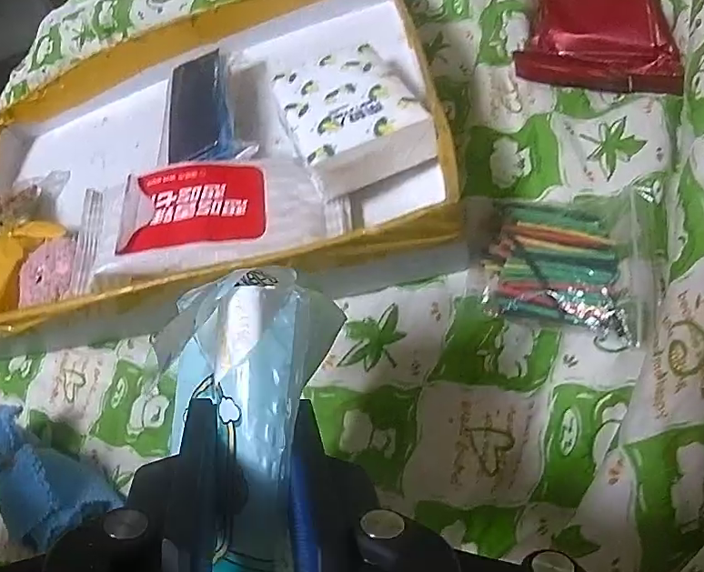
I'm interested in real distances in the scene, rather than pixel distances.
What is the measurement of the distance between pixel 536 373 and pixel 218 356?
0.393 ft

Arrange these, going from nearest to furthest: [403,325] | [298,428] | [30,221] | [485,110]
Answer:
[298,428], [403,325], [485,110], [30,221]

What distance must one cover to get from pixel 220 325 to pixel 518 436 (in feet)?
0.367

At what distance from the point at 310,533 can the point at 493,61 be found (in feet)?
0.790

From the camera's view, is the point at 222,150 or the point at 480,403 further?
the point at 222,150

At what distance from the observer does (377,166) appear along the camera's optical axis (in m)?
0.225

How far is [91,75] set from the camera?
32.1 cm

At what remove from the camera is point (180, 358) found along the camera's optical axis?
5.32 inches

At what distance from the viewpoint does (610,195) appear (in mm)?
192

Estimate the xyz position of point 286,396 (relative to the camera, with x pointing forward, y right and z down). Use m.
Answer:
(0.104, -0.012, 0.021)

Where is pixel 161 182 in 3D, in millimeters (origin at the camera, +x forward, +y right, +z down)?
(226, -81, -45)

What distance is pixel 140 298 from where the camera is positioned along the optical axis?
0.203 m

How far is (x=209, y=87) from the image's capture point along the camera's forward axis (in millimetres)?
274

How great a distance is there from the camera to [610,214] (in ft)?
0.614

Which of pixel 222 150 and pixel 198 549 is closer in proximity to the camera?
pixel 198 549

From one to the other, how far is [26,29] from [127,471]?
65.58 inches

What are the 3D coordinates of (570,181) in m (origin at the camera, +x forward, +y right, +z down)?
(0.207, 0.088, -0.040)

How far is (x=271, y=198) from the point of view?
8.87 inches

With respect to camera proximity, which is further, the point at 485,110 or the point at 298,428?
the point at 485,110

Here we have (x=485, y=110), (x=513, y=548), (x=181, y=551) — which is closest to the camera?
(x=181, y=551)

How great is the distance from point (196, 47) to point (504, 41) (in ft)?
0.610

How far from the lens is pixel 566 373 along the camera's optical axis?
172 mm

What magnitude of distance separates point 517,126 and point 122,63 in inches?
9.68
